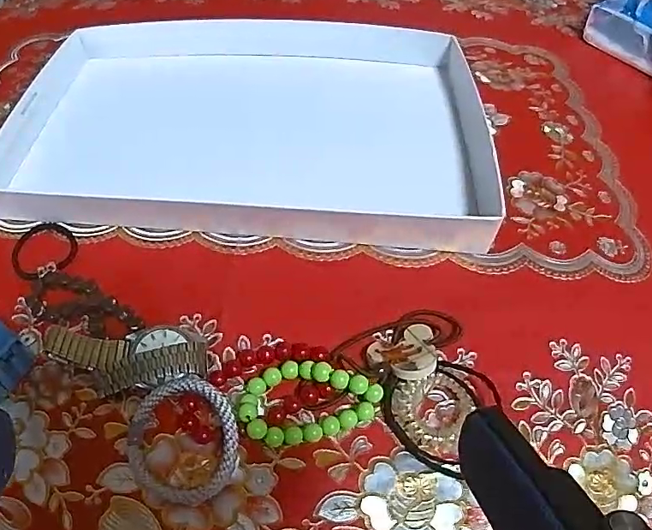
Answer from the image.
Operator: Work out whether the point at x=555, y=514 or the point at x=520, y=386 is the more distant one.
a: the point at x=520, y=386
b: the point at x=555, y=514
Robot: a
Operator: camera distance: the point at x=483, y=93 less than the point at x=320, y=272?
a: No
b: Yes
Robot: a
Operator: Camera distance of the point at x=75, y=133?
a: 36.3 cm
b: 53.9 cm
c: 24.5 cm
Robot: a
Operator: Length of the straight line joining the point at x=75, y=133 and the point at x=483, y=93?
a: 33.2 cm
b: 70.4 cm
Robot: a
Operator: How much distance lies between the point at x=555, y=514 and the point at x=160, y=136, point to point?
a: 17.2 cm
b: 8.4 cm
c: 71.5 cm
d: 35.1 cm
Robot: d
